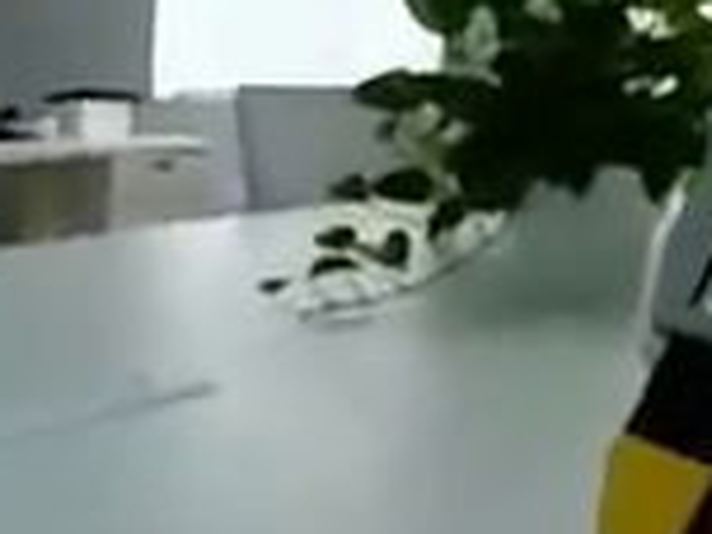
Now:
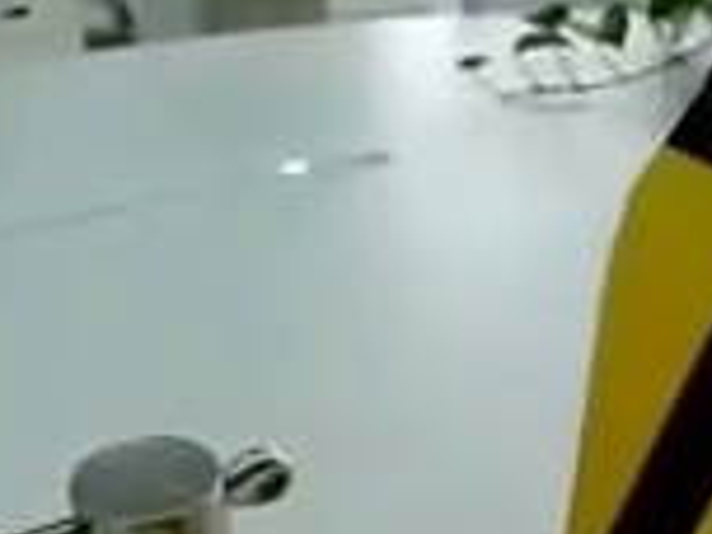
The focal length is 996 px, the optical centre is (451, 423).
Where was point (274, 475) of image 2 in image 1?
out of view
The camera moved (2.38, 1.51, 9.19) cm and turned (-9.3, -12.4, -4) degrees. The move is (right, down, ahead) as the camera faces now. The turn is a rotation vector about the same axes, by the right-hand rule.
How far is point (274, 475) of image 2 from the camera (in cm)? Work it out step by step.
Match in image 1: out of view, so can't triangulate
Estimated depth ≈ 12.5 cm
